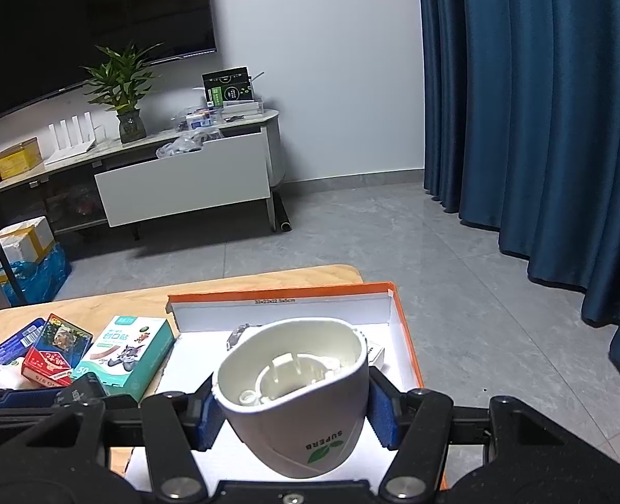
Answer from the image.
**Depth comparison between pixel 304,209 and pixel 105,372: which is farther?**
Farther: pixel 304,209

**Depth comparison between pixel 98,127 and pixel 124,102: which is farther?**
Farther: pixel 98,127

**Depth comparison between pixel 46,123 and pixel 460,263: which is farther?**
Farther: pixel 46,123

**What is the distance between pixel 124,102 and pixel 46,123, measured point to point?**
Around 52 cm.

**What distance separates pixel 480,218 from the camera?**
Around 138 cm.

